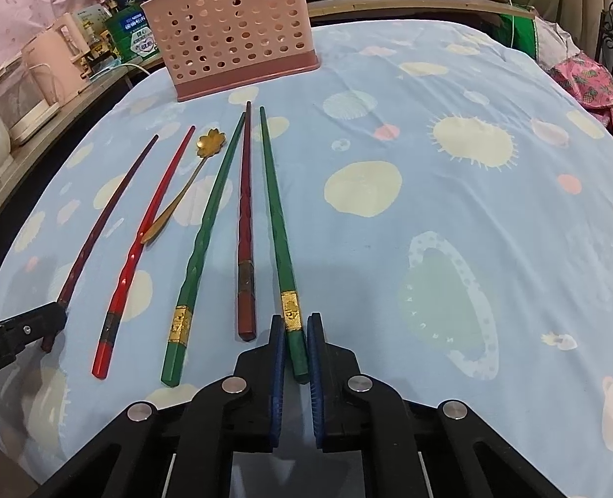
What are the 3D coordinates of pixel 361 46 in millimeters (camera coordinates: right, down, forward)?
(76, -272, 343)

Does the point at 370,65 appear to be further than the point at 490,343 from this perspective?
Yes

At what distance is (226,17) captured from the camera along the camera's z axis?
10.16 inches

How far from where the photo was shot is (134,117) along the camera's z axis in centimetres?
34.5

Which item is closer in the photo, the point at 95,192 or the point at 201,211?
the point at 201,211

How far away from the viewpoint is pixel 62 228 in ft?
0.746

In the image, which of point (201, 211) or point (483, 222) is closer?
point (483, 222)

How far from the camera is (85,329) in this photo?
0.151 metres

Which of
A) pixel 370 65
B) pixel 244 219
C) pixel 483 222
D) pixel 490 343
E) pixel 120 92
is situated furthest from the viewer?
pixel 120 92

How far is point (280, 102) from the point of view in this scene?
263mm

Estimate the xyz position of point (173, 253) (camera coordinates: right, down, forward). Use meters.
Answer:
(-0.080, 0.003, 0.173)

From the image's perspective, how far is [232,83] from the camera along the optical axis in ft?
1.063

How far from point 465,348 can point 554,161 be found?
159 mm

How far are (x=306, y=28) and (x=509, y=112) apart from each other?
234 mm

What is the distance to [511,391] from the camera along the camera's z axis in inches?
3.65

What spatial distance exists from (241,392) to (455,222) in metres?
0.131

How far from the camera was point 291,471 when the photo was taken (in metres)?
0.092

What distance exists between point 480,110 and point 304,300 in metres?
0.210

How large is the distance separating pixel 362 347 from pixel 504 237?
93 millimetres

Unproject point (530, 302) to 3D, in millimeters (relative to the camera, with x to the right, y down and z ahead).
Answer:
(103, 25, 112)

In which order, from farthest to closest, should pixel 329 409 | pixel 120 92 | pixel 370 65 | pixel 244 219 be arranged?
1. pixel 120 92
2. pixel 370 65
3. pixel 244 219
4. pixel 329 409

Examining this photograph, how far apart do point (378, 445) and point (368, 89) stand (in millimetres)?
273

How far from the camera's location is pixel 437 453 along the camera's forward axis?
2.20 inches
